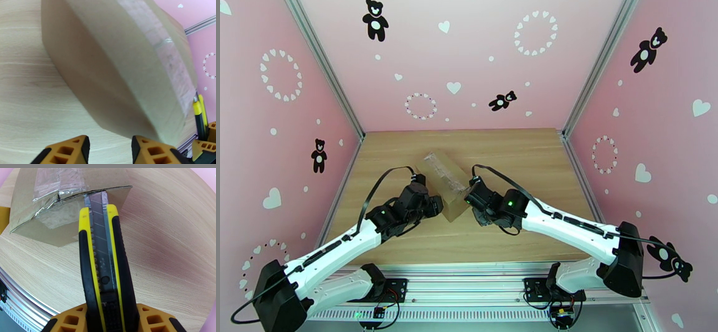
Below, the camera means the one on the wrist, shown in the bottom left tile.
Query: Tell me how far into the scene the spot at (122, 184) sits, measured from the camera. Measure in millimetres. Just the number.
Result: 83
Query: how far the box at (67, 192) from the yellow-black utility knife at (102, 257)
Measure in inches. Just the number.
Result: 2.3
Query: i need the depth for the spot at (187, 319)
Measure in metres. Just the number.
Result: 0.260
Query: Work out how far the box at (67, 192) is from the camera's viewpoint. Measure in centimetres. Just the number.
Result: 7.5
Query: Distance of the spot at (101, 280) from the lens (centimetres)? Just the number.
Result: 7.2
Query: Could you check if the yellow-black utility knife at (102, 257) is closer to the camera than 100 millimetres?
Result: Yes
